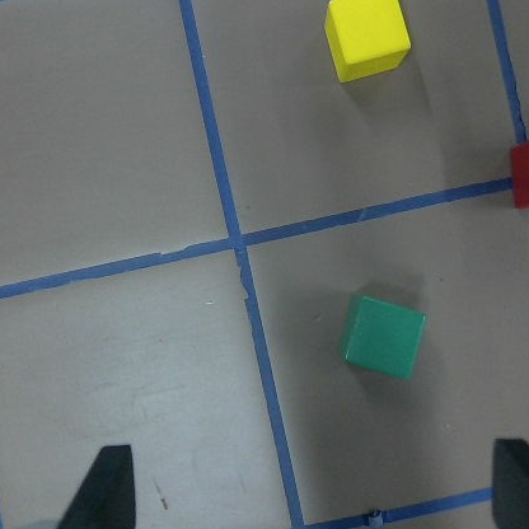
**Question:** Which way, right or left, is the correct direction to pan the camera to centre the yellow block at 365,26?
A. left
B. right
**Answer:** B

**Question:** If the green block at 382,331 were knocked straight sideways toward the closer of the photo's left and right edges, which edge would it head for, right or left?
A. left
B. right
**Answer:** B

